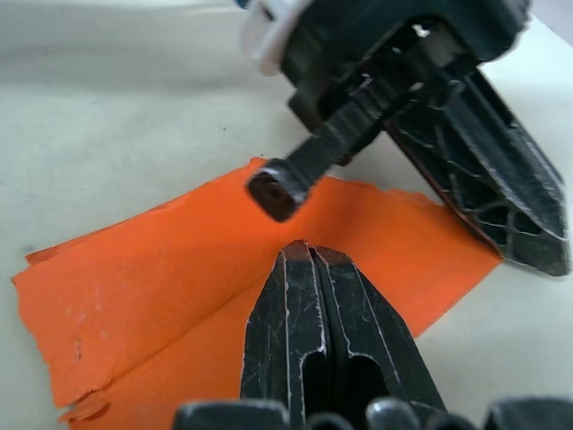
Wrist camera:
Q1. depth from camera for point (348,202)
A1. It's 0.114 metres away.

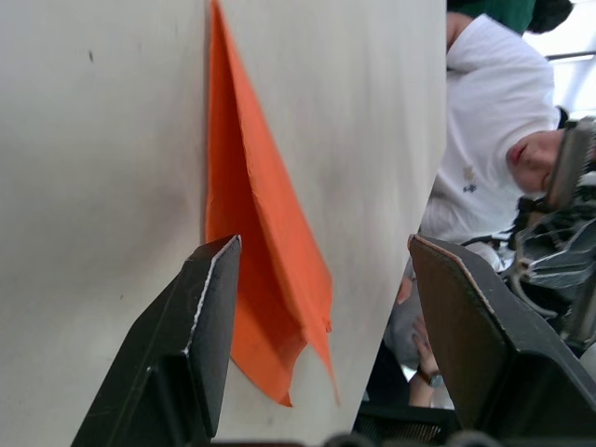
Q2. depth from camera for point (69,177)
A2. It's 0.081 metres away.

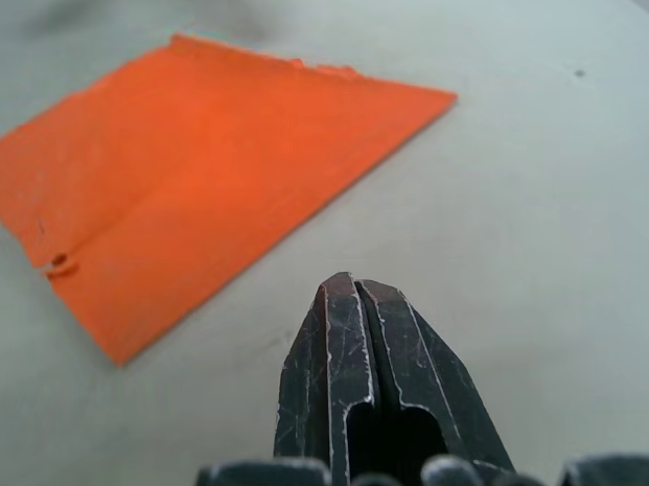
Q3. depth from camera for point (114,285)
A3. It's 0.114 metres away.

